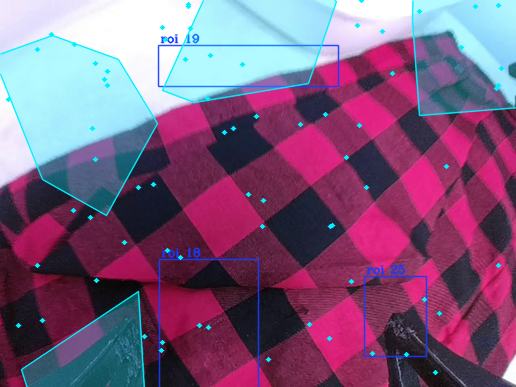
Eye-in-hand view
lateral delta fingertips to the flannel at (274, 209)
right by 0.009 m
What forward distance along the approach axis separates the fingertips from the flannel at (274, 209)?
roughly 0.099 m
